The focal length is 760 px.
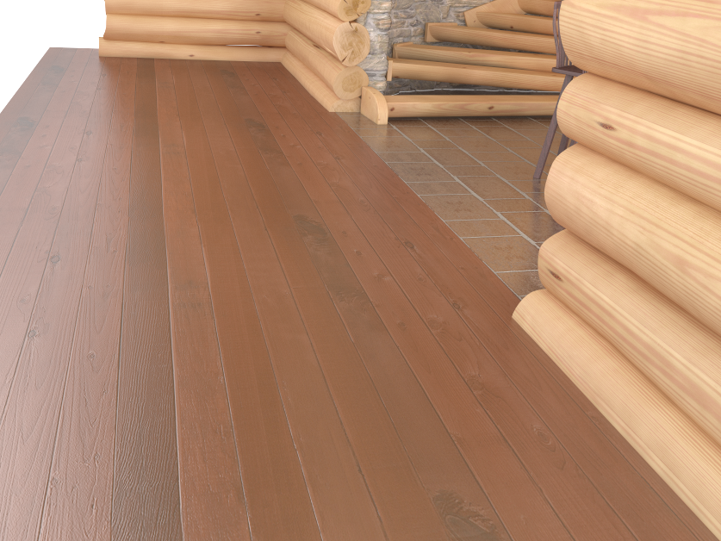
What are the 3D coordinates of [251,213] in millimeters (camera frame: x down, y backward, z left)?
(-361, -4817, 687)

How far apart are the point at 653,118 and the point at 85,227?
10.3 ft

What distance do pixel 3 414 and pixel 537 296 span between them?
2.31 metres

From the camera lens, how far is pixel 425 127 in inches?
287

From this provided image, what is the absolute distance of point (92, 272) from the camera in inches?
153

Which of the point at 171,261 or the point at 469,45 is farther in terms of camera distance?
the point at 469,45

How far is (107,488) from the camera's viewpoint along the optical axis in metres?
2.44

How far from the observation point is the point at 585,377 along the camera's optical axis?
3114mm

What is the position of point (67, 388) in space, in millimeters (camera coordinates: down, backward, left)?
(444, -2933, 1107)

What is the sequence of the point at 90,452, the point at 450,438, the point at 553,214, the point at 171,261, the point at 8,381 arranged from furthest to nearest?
1. the point at 171,261
2. the point at 553,214
3. the point at 8,381
4. the point at 450,438
5. the point at 90,452

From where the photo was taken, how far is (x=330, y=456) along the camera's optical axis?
2645 millimetres

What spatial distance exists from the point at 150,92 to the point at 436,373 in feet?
19.2

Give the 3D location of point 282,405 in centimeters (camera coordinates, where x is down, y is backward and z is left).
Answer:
(51, -291, 29)

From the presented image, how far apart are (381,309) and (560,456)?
1244mm

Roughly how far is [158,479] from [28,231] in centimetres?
237

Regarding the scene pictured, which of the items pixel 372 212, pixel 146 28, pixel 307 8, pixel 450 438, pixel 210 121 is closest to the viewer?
pixel 450 438

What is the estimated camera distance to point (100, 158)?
571cm

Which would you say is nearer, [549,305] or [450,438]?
[450,438]

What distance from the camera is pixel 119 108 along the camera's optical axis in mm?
7228

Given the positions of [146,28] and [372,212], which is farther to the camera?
[146,28]

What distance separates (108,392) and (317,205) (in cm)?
238

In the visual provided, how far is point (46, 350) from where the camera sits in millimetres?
3174

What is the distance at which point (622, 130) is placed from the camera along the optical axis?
9.49 ft
